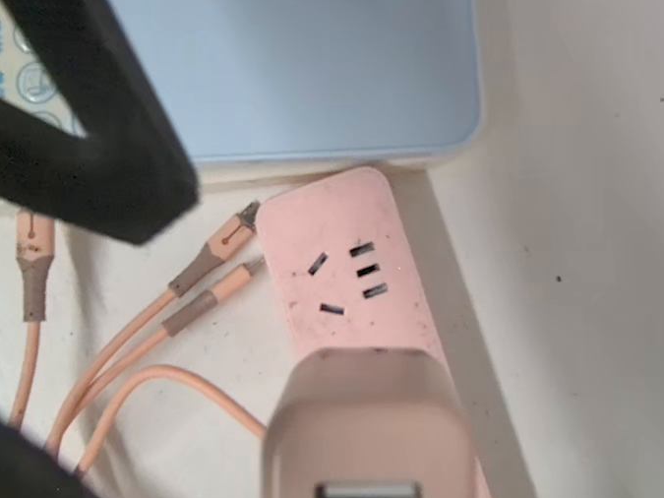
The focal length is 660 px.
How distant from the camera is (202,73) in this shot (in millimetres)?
200

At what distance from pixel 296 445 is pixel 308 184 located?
5.50 inches

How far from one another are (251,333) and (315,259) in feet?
0.133

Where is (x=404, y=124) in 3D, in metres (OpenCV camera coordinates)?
(0.023, -0.037, 0.204)

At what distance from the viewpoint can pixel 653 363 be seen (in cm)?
24.2

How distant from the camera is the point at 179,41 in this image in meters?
0.200

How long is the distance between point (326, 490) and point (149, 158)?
0.047 m

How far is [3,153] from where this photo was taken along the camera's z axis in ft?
0.300

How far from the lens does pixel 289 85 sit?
202 millimetres

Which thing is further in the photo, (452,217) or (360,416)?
(452,217)

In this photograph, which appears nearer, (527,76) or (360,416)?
(360,416)

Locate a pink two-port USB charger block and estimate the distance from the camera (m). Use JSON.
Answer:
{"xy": [367, 440], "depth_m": 0.075}

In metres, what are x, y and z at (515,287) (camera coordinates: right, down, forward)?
(0.068, 0.013, 0.239)

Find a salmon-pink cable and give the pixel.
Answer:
[31, 274]

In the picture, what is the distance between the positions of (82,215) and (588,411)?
0.201 metres

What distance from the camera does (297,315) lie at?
0.205m

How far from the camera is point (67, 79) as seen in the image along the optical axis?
84mm

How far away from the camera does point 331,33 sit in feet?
0.665
